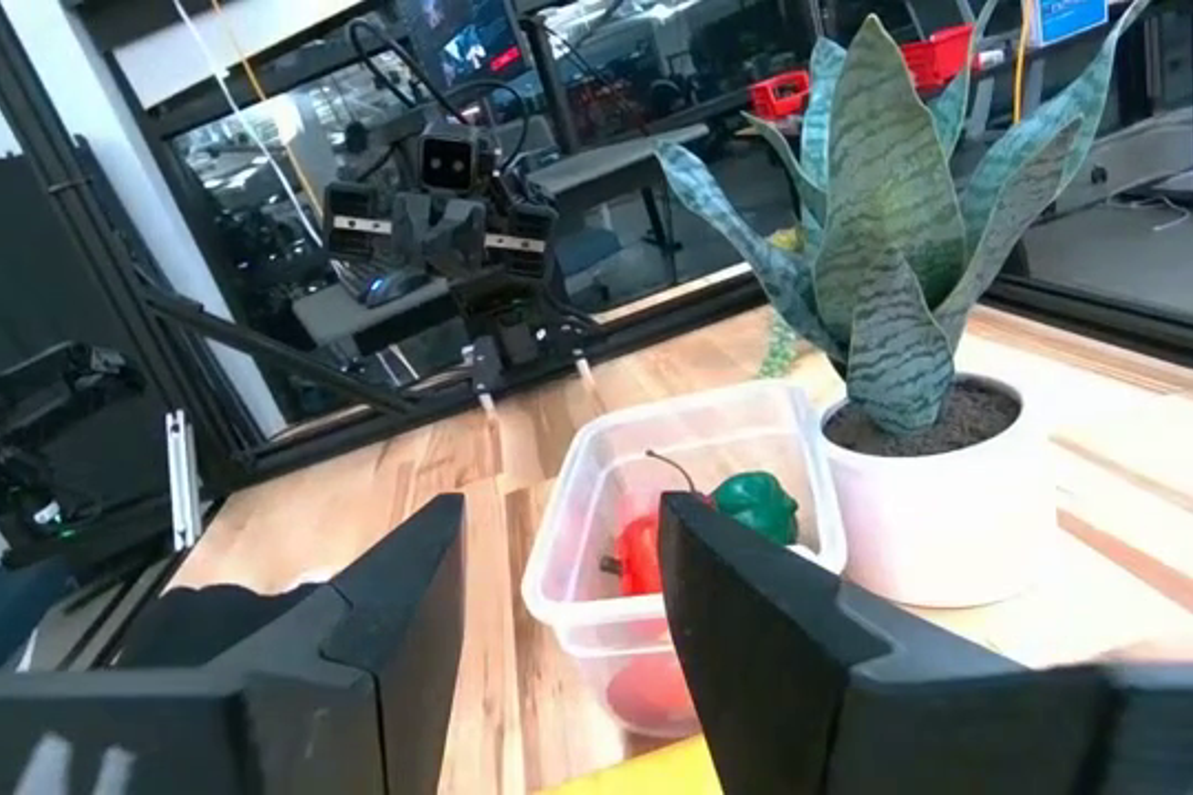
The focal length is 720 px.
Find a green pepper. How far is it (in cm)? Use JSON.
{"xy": [752, 500], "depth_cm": 36.2}
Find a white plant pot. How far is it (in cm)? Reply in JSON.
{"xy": [948, 515], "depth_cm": 29.3}
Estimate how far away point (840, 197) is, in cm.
24.7
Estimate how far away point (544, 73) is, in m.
1.447
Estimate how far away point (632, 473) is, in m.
0.413
